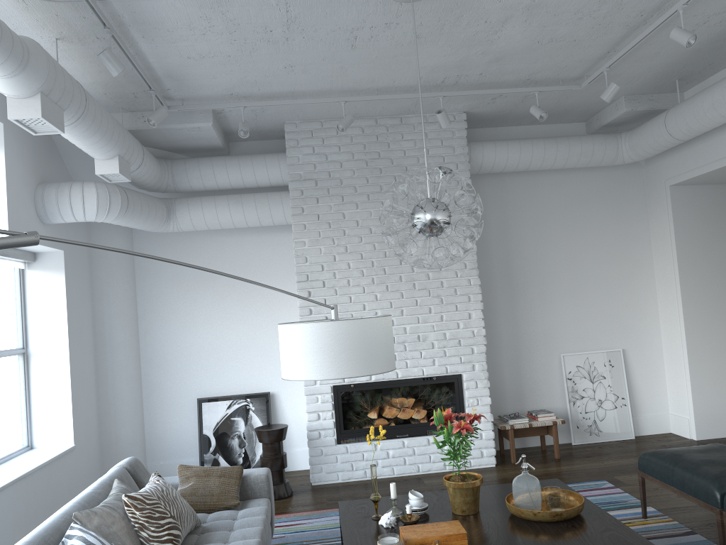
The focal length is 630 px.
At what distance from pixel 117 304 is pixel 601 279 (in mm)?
4735

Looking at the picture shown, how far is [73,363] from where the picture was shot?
5.15 m

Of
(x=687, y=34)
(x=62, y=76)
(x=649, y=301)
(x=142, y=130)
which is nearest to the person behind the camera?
(x=62, y=76)

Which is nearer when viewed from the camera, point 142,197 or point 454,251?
point 454,251

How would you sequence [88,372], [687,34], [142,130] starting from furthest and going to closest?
1. [88,372]
2. [142,130]
3. [687,34]

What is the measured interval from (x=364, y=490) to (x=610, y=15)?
3.96 metres

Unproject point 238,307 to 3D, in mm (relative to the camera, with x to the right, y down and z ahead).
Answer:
(-1206, 340, 6092)

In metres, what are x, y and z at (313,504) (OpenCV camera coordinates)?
(-0.39, 1.82, 4.92)

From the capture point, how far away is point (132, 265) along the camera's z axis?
5.99m

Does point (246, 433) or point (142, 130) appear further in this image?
point (246, 433)

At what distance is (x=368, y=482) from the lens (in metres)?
5.43

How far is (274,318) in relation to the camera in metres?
6.11

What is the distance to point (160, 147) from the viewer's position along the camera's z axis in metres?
5.69

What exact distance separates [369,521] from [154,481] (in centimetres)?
114

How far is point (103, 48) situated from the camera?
389cm

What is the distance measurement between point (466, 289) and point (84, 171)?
3.51 metres

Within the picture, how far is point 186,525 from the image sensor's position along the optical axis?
3.12 metres

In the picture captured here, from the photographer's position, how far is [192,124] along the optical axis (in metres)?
5.12

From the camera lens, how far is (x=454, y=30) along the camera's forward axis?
403 centimetres

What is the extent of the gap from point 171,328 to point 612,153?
4.54m

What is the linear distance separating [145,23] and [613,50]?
323 centimetres

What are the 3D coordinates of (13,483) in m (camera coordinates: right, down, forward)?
(-2.21, 1.34, 3.98)
